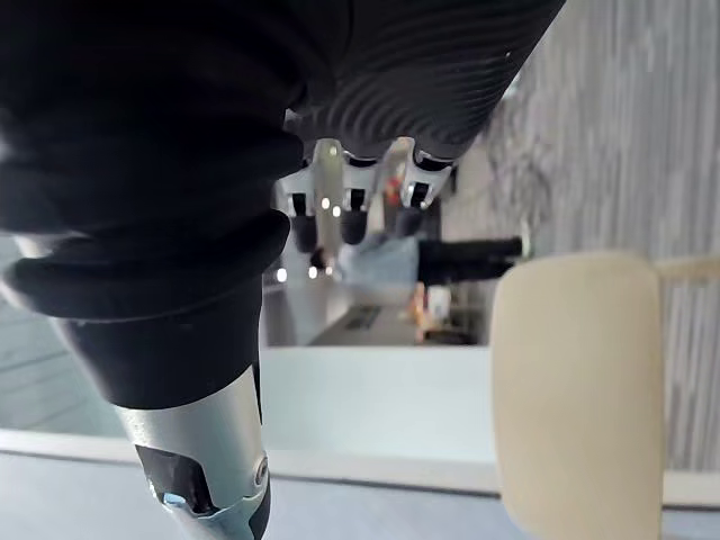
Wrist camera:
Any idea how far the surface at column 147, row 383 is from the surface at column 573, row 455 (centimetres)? 56.6 centimetres.
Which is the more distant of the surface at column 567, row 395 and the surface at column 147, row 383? The surface at column 567, row 395.
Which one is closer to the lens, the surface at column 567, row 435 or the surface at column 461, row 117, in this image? The surface at column 461, row 117.
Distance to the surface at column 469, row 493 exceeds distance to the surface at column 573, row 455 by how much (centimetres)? 18.8 centimetres.
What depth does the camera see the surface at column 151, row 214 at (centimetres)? 4.5 centimetres.
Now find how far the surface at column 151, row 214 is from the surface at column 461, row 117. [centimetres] 6.8 centimetres.
